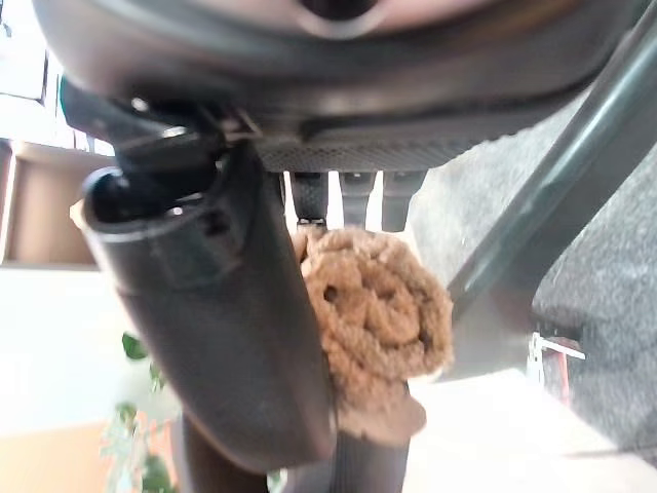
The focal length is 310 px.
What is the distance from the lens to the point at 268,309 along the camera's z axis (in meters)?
0.069

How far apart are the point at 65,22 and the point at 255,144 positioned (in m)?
0.031

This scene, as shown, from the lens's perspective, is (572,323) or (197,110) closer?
(197,110)

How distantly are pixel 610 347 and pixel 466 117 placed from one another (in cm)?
66.8

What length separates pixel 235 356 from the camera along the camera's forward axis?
0.236 feet

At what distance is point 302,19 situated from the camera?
1.59 inches

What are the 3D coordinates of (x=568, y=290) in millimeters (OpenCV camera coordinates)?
(456, 64, 584)

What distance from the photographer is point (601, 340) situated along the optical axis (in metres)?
0.530

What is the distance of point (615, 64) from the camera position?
0.255 m

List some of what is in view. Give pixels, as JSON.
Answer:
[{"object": "rolled cloth", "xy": [380, 317]}]

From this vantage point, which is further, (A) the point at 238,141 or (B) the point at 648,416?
(B) the point at 648,416

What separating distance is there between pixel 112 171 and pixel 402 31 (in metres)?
0.057

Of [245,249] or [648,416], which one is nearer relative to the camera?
[245,249]

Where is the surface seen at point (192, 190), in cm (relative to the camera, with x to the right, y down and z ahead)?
(-2.6, -1.3, 6.0)

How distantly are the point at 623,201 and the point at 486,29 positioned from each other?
26.59 inches

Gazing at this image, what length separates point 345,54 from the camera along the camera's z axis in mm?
44

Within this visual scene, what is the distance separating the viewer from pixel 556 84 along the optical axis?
52 mm

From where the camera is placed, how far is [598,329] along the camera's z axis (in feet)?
1.755
